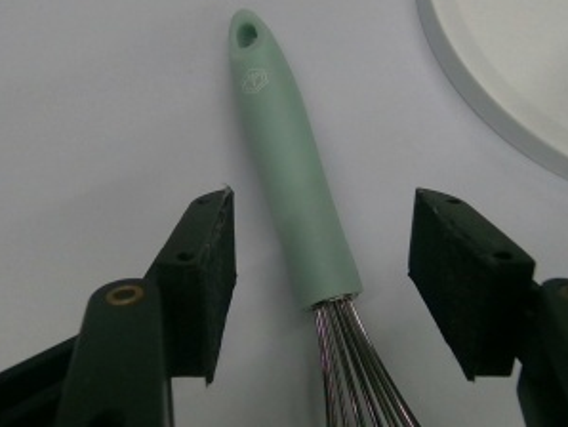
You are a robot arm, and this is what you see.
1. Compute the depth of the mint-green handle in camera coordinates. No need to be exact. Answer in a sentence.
That's 15 cm.
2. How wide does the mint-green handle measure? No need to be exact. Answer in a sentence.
It's about 2 cm across.
